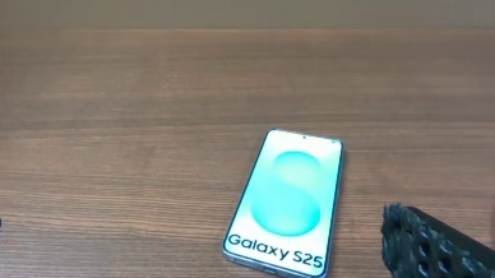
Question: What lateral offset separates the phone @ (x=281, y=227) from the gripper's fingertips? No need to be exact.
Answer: right 6cm

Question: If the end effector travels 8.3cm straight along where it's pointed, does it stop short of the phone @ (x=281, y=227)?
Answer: yes

